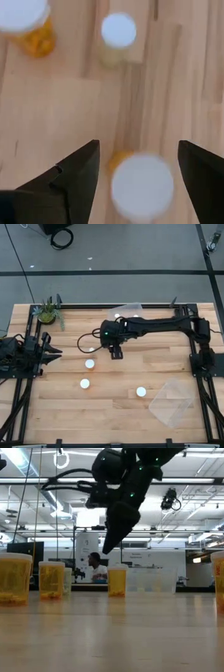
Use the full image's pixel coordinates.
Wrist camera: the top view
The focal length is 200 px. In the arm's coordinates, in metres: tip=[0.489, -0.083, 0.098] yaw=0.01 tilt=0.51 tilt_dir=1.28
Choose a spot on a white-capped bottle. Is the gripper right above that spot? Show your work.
White-capped bottle: at (142, 187)
Spot straight below the gripper: (117, 143)
Gap right in the picture ≈ 0.009 m
Gap up in the picture ≈ -0.029 m
Picture right, in the arm's axes = (cos(yaw), sin(yaw)) = (cos(0.01), sin(0.01)) = (1.000, 0.010)
Picture up, in the arm's axes = (-sin(yaw), cos(yaw)) = (-0.010, 1.000)
Move = gap right * picture right + gap up * picture up = 0.009 * (1.000, 0.010) + (-0.029) * (-0.010, 1.000) = (0.009, -0.029) m
Goal = tip + move = (0.489, -0.083) + (0.009, -0.029) = (0.498, -0.112) m
Length of the move = sqrt(0.009^2 + (-0.029)^2) = 0.030 m
Lined up (within 0.02 m)? 0.030 >= 0.02, so no
